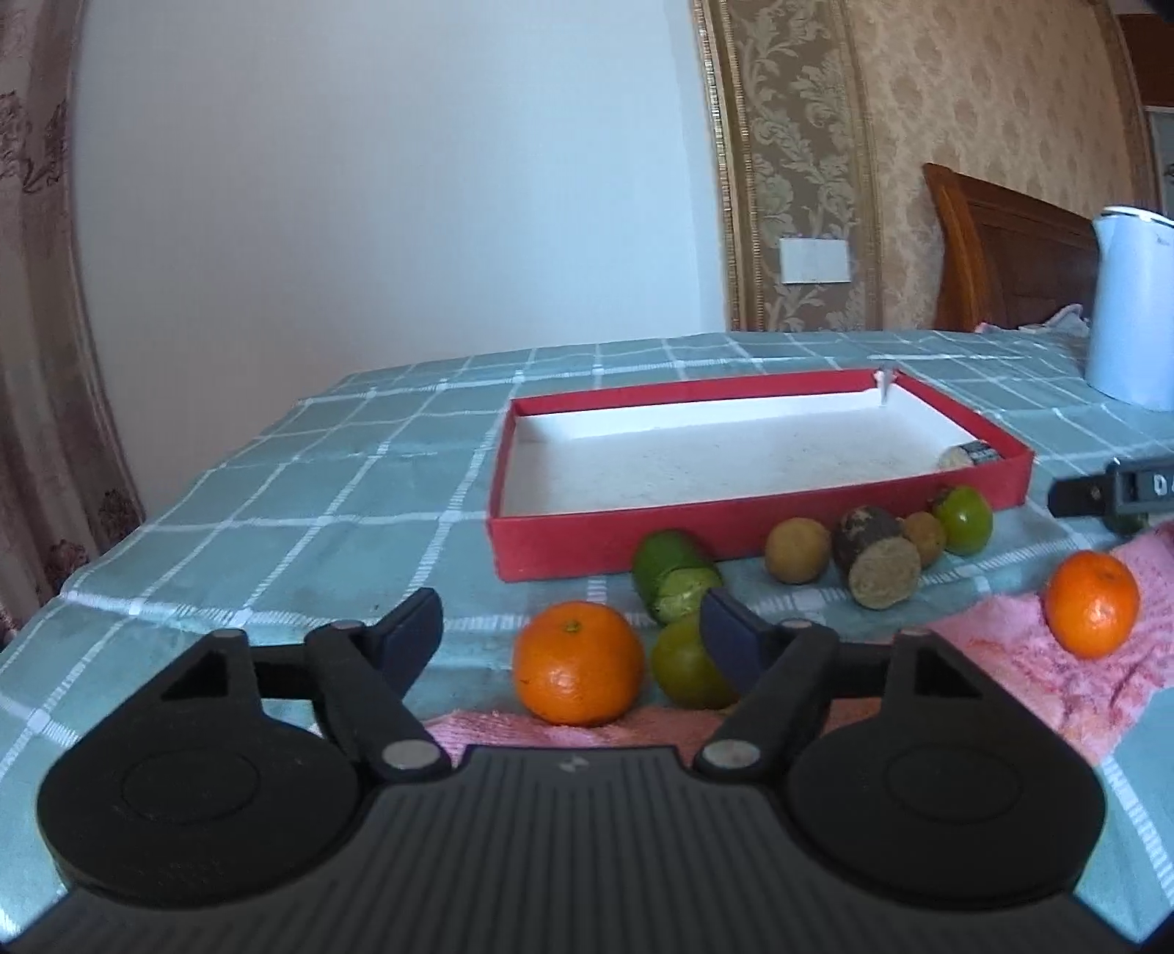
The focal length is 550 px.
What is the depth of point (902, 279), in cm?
105.7
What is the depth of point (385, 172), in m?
0.802
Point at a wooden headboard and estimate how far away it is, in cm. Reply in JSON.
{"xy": [1021, 256], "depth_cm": 101.9}
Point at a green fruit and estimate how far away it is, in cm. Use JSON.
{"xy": [687, 674], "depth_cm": 15.6}
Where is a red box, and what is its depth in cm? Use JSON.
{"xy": [588, 541], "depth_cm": 23.3}
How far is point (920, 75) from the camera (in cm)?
88.9
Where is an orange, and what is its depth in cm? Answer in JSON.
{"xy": [577, 657], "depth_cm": 15.6}
